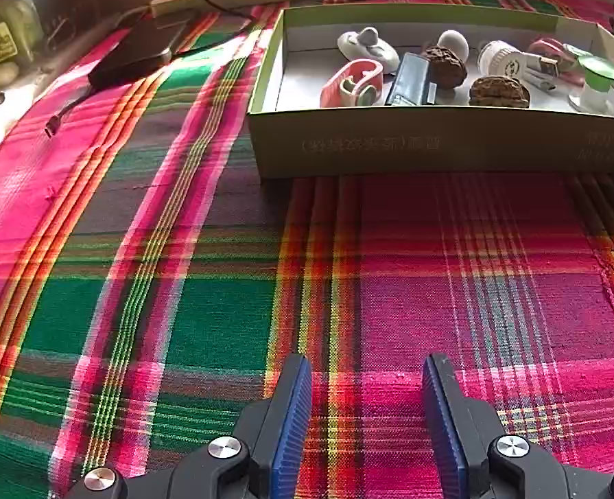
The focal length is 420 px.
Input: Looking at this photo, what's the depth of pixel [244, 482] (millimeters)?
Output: I'd estimate 75 millimeters.
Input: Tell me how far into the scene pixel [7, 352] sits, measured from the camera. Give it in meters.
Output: Roughly 0.148 meters from the viewpoint.
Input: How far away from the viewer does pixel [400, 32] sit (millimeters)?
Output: Looks like 264 millimeters.
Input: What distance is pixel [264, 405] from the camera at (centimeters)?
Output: It's 9.6 centimeters away.
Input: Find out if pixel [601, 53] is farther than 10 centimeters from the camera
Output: Yes.
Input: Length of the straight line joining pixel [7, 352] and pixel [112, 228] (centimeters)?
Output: Somewhere around 7.7 centimeters.
